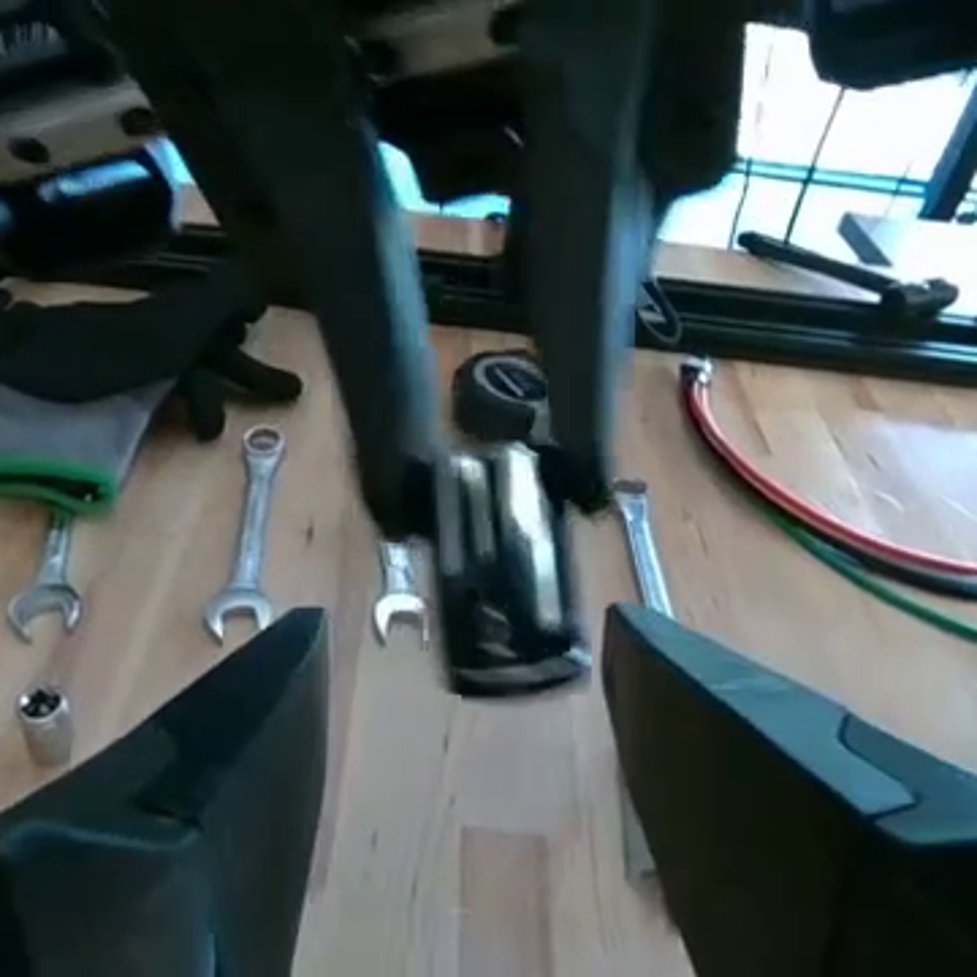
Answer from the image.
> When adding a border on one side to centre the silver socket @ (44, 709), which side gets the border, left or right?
Left
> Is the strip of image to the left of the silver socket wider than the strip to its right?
No
